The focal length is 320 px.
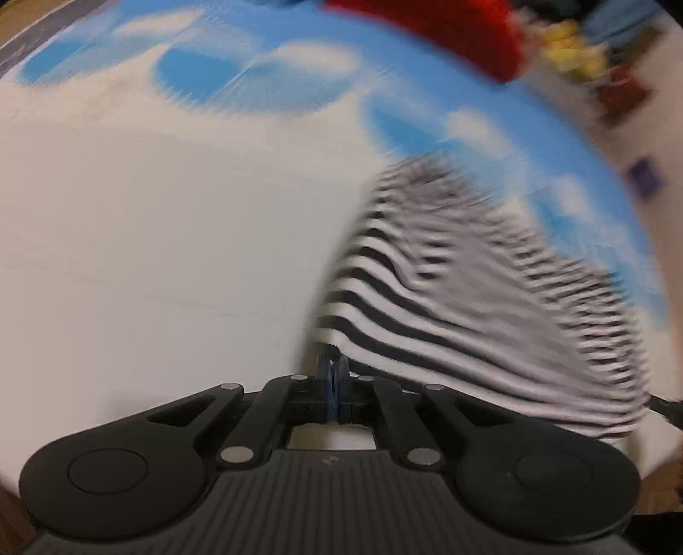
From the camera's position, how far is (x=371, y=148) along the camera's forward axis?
31.6cm

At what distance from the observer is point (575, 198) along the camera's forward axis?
50.0cm

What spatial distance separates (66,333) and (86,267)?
49mm

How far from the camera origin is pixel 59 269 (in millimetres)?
165

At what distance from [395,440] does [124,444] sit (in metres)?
0.06

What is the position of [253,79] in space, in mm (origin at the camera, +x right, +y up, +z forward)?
(-94, 245, 311)

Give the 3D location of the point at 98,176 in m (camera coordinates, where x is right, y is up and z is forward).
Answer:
(-0.198, 0.092, 0.203)

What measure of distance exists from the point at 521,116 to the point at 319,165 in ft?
2.03

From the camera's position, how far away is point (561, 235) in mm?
401

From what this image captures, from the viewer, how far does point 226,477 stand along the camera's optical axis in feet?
0.17

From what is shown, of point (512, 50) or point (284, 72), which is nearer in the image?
point (284, 72)

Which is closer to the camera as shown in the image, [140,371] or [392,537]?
[392,537]

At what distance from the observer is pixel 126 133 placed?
0.23m

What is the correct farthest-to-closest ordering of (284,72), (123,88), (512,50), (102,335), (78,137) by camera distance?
(512,50)
(284,72)
(123,88)
(78,137)
(102,335)

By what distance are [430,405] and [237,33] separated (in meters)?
0.53

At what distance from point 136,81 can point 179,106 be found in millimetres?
87

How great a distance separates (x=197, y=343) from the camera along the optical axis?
0.603ft

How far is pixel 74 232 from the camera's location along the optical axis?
0.18 metres

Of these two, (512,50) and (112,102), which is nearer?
(112,102)

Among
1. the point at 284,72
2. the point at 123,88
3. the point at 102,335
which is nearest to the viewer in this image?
the point at 102,335

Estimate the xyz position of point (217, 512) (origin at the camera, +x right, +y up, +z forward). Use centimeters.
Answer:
(-2.0, -3.9, 4.2)

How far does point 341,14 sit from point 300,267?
64.9 centimetres

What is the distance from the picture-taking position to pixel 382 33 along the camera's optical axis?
0.52m
